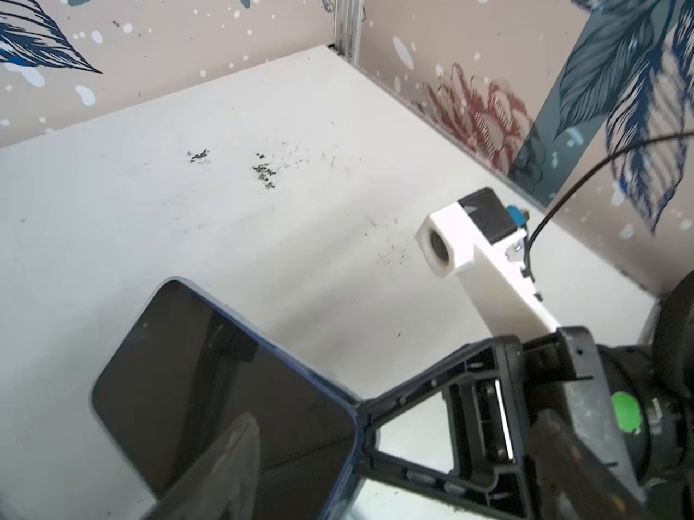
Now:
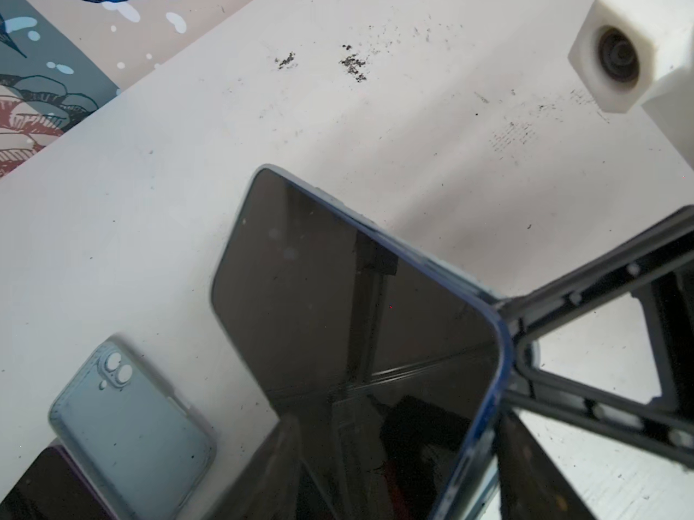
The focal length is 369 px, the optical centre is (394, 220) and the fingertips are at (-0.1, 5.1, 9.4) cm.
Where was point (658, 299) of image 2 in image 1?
[453, 401]
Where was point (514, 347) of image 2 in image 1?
[364, 434]
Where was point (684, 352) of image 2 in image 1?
[462, 435]
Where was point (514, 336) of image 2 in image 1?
[364, 426]
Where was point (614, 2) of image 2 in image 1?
[435, 220]
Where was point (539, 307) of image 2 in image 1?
[381, 406]
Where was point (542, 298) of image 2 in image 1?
[384, 400]
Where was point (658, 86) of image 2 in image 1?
[458, 269]
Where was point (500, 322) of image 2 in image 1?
[357, 417]
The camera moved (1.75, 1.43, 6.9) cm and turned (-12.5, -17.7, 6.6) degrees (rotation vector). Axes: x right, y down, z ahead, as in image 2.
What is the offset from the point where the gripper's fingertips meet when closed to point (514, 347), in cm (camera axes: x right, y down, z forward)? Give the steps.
In image 1: (364, 434)
Lens distortion: small, but non-square pixels can throw off triangulation
Estimated depth ≈ 9.7 cm
Right of the camera ≈ 3.1 cm
Down from the camera ≈ 3.1 cm
Offset = (right, down, depth) − fingertips = (3.1, 3.1, 9.7) − (-0.1, 5.1, 9.4) = (3.2, -2.0, 0.3) cm
If I closed now, would that point be between the fingertips? maybe
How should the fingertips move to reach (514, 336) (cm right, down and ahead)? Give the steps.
In image 1: (364, 426)
Lens distortion: small, but non-square pixels can throw off triangulation
Estimated depth ≈ 9.9 cm
Right of the camera ≈ 3.2 cm
Down from the camera ≈ 2.9 cm
Offset = (right, down, depth) − fingertips = (3.2, 2.9, 9.9) − (-0.1, 5.1, 9.4) = (3.3, -2.2, 0.5) cm
If I closed now, would that point be between the fingertips? maybe
